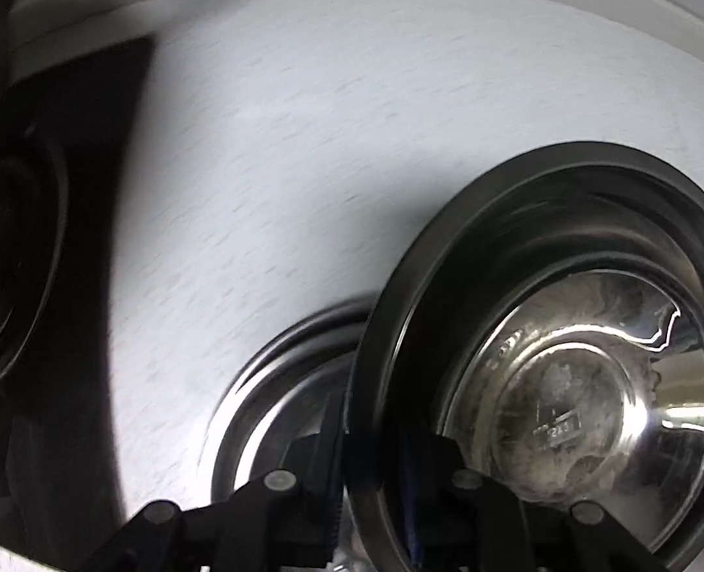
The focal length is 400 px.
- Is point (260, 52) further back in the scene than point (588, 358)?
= Yes.
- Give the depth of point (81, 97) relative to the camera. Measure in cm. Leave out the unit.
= 20
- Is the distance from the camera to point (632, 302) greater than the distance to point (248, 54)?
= No.
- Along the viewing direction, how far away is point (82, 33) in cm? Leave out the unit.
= 22
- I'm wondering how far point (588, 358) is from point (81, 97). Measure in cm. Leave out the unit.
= 33
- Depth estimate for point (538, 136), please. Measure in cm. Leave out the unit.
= 23
